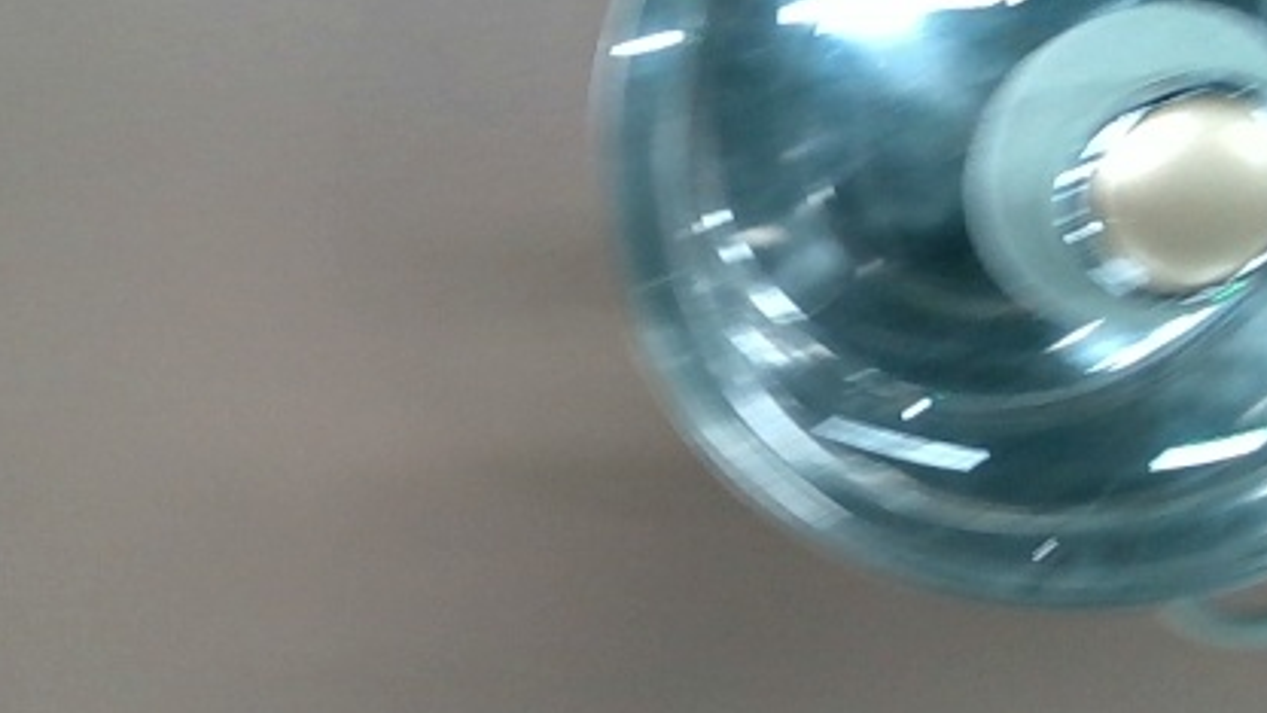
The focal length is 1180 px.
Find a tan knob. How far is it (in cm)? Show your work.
Position in the image: (1198, 193)
Edge pixels: (1156, 107), (1236, 268)
Size in pixels = √((1236 − 1156)² + (268 − 107)²) = 180 px
Physical size ≈ 3.4 cm
Distance = focal length × physical size / size in pixels = 1180 × 3.4 / 180 = 22.3 cm
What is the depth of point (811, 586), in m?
0.47
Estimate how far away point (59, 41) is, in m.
0.43
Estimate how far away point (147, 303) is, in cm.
45.9
